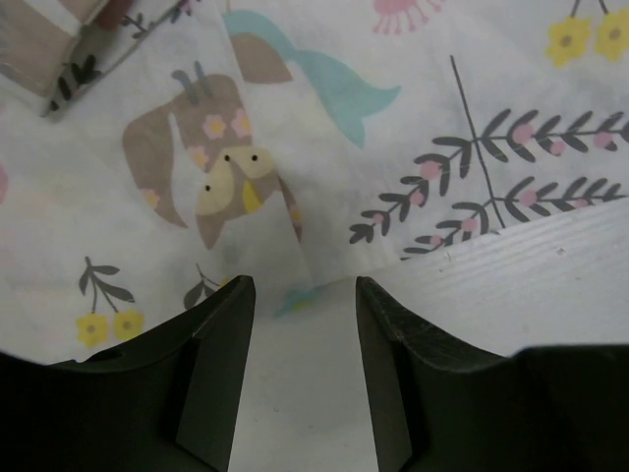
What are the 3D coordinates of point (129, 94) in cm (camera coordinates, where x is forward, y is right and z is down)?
(13.9, -6.9, -5.3)

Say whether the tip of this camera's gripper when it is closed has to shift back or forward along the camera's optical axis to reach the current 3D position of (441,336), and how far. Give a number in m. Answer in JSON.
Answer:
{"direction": "back", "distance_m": 0.064}

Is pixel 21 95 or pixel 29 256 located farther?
pixel 29 256

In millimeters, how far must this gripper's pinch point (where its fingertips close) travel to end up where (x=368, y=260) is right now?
28

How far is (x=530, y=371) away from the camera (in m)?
0.034

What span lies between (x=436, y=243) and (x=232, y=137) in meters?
0.088

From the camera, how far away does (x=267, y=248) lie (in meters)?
0.155

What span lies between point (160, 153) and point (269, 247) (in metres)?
0.055

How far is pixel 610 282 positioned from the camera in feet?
0.493

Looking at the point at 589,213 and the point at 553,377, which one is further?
the point at 589,213

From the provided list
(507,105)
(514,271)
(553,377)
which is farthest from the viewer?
(514,271)

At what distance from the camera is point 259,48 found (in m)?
0.130

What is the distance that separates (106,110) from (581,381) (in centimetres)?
16.0

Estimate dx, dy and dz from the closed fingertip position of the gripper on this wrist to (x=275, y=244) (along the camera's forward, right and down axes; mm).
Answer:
(5, -11, -15)

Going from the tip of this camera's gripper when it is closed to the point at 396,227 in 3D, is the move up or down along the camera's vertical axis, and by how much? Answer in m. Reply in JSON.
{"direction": "up", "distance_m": 0.022}

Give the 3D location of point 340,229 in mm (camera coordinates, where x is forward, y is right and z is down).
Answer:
(151, 9, -5)

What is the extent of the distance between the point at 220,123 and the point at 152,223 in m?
0.050

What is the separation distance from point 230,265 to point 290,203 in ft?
0.122

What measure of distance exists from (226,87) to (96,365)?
105mm

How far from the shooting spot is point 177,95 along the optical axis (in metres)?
0.138

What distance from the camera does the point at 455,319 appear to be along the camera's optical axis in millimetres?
161

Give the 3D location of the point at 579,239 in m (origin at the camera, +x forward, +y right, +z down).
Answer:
(0.145, 0.100, -0.001)

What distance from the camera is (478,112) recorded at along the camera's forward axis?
0.132m

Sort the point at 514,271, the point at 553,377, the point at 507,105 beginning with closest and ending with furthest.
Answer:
the point at 553,377 → the point at 507,105 → the point at 514,271

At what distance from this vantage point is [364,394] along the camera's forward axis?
0.178 meters

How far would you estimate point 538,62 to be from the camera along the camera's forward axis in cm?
12.6

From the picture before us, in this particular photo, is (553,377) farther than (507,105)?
No
